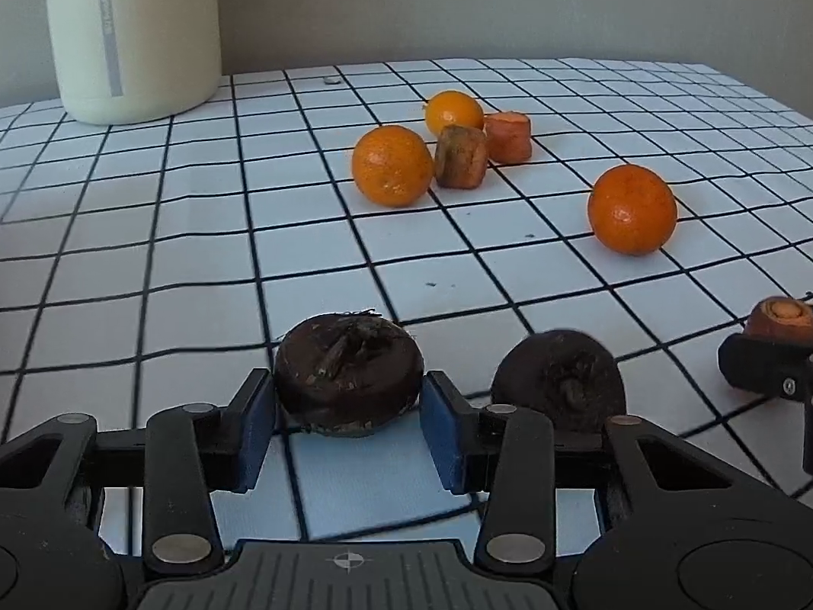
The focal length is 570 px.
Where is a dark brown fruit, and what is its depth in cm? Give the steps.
Location: (347, 372)
Edges: (274, 377), (423, 371)
Apparent span = sqrt((423 - 274)^2 + (377 - 371)^2) = 149 px
Real span ≈ 3.9 cm
Distance = focal length * real span / apparent span = 570 * 3.9 / 149 = 14.9 cm
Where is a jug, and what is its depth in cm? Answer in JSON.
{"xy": [131, 0], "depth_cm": 34.7}
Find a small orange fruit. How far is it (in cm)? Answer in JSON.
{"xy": [631, 207], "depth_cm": 23.3}
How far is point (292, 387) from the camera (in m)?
0.143
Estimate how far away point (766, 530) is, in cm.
5.3
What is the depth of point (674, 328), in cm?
20.5
